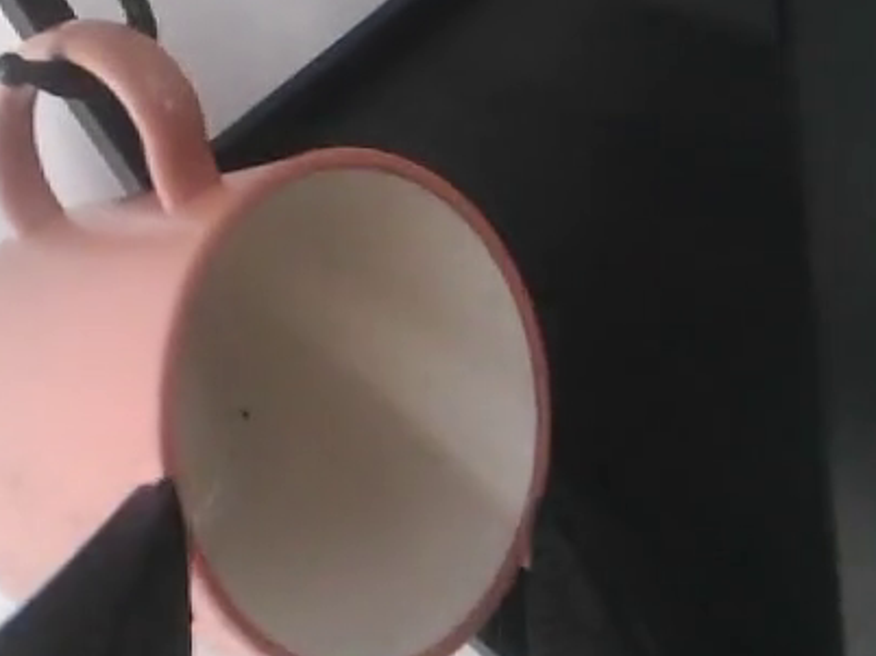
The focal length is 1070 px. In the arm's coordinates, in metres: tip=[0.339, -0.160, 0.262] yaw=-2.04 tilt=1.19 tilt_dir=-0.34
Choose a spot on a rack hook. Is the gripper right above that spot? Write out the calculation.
Rack hook: pixel (16, 73)
Going straight down, the gripper lands: below the picture
Offset right in the picture ≈ -0.045 m
Offset up in the picture ≈ 0.077 m
Picture right, in the arm's axes = (cos(yaw), sin(yaw)) = (cos(-2.04), sin(-2.04)) = (-0.452, -0.892)
Picture up, in the arm's axes = (-sin(yaw), cos(yaw)) = (0.892, -0.452)
Move = offset right * picture right + offset up * picture up = -0.045 * (-0.452, -0.892) + 0.077 * (0.892, -0.452) = (0.089, 0.005) m
Goal = tip + move = (0.339, -0.160) + (0.089, 0.005) = (0.428, -0.155) m
Length of the move = sqrt(0.089^2 + 0.005^2) = 0.089 m
Lined up (within 0.02 m)? 0.089 >= 0.02, so no
